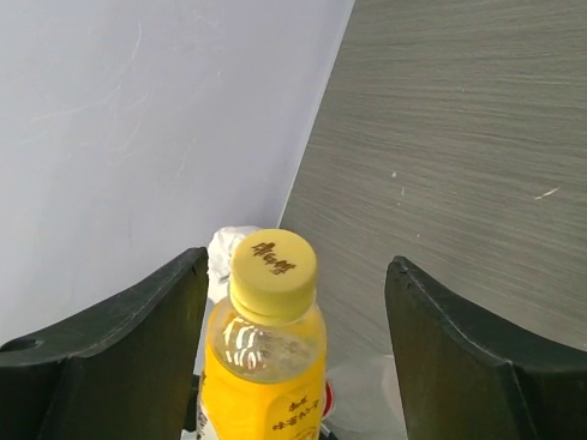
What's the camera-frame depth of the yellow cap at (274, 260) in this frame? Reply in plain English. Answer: I'd estimate 17.4 centimetres.
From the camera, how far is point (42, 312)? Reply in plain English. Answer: It's about 72.6 centimetres away.
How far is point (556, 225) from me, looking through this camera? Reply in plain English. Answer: 44.8 centimetres or so.
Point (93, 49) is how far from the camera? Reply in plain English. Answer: Approximately 65.4 centimetres.
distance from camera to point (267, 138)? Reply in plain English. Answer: Somewhere near 84.3 centimetres.
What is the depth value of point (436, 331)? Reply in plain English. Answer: Somewhere near 9.3 centimetres.
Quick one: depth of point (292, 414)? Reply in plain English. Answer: Maybe 20.9 centimetres.
